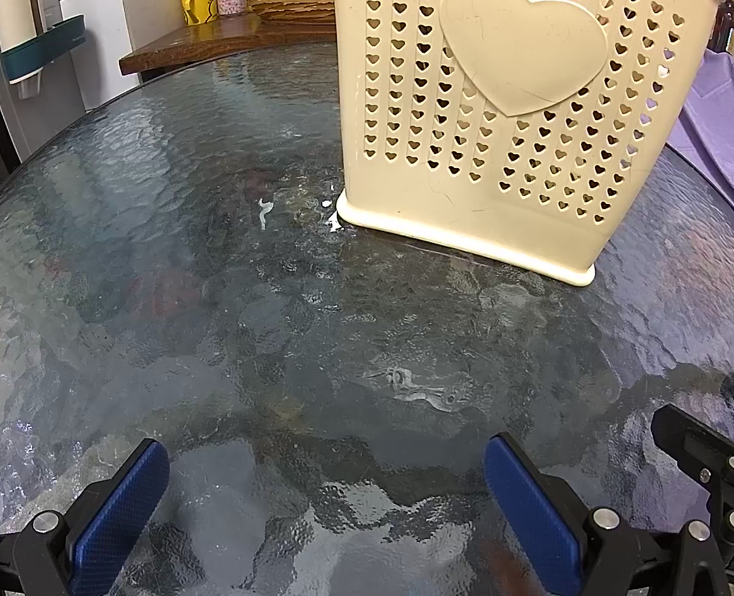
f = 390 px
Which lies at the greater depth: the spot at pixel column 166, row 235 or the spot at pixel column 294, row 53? the spot at pixel column 294, row 53
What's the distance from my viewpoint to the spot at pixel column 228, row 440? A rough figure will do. 4 inches
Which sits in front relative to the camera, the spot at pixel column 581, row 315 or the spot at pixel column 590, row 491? the spot at pixel column 590, row 491
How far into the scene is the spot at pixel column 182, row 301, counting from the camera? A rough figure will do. 6 inches
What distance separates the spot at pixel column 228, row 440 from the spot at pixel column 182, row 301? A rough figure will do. 3 inches
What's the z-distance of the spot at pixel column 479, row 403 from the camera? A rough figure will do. 5 inches
